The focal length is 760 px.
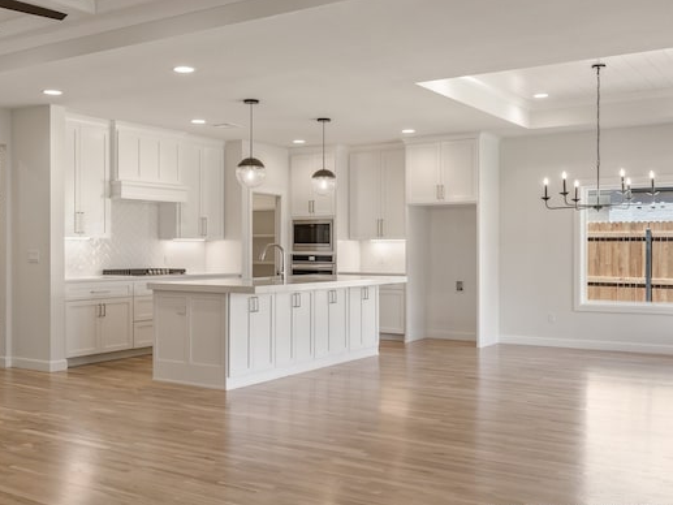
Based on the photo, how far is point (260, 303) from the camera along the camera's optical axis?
6.70 m

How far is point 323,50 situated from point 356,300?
3.48 meters

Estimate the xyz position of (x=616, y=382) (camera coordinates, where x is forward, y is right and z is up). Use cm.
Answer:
(687, 250, -116)

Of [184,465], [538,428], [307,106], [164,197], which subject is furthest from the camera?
[164,197]

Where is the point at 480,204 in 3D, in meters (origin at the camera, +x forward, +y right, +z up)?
(9.26, 1.75, 0.58)

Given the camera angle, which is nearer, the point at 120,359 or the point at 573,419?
the point at 573,419

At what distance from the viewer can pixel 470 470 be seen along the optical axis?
4.11 meters

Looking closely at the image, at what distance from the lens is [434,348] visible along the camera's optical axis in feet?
30.2

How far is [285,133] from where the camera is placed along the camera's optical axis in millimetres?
9356

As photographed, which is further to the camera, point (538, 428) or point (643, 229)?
point (643, 229)

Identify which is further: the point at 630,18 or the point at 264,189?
the point at 264,189

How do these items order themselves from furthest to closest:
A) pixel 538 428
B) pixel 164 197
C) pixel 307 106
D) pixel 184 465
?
pixel 164 197
pixel 307 106
pixel 538 428
pixel 184 465

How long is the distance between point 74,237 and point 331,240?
358 centimetres

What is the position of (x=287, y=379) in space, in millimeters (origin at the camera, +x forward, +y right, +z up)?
(6927, -454, -1164)

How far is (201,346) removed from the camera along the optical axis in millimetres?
6505

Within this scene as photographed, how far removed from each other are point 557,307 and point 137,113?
548 centimetres

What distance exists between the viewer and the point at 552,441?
15.5ft

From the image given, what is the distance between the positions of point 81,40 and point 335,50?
189 centimetres

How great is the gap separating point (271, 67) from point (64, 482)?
340 cm

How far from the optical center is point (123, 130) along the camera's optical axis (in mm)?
8414

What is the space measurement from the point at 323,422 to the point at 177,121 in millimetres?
4537

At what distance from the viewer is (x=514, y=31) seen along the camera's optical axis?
5.03 m

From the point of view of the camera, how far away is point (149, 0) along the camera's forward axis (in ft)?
16.8
